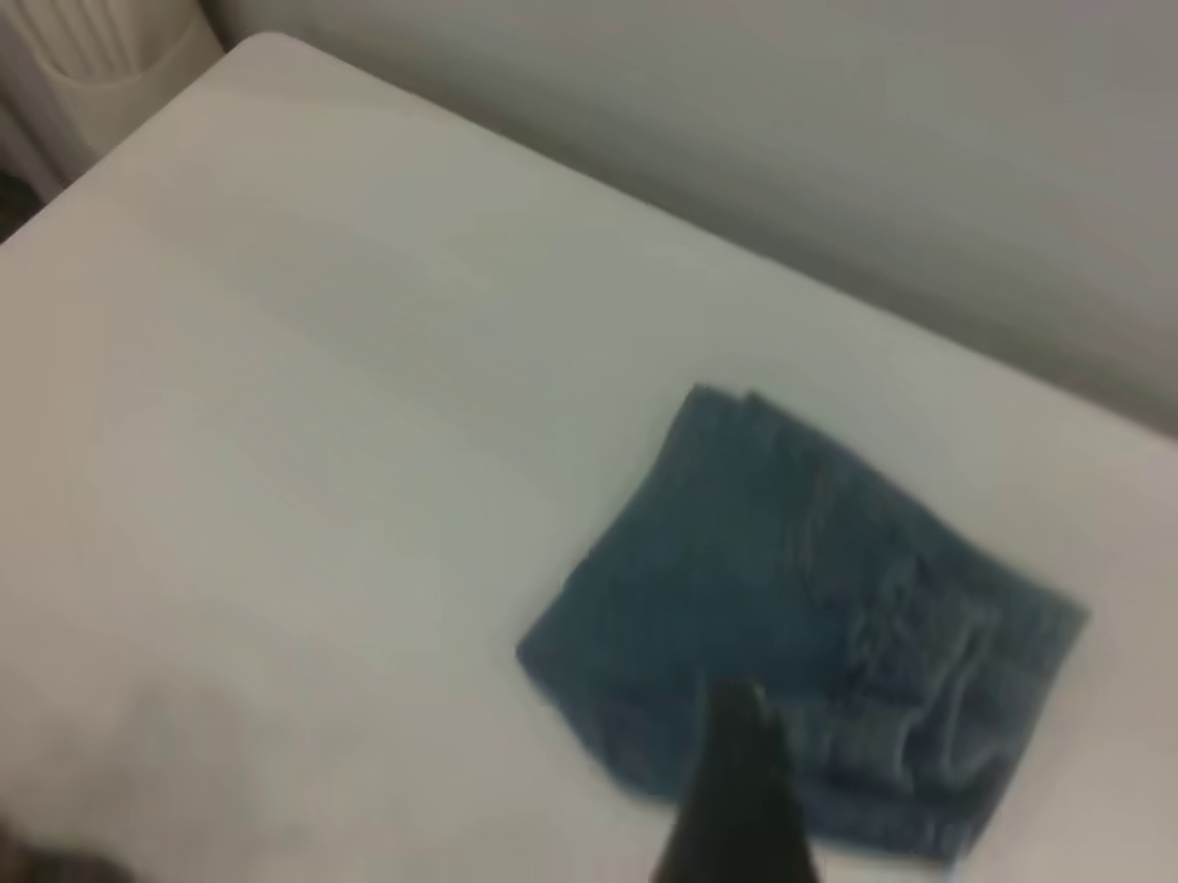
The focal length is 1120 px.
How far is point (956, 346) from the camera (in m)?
0.752
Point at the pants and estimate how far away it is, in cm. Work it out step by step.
Position in the image: (792, 607)
Endpoints: (606, 530), (1002, 796)
Apparent size = √((1002 - 606)² + (796 - 530)²) = 477 px
True size ≈ 26.2 cm
Depth = focal length × true size / apparent size = 1120 × 26.2 / 477 = 61.5 cm
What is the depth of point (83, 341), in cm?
84.3
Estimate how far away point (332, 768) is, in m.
0.649
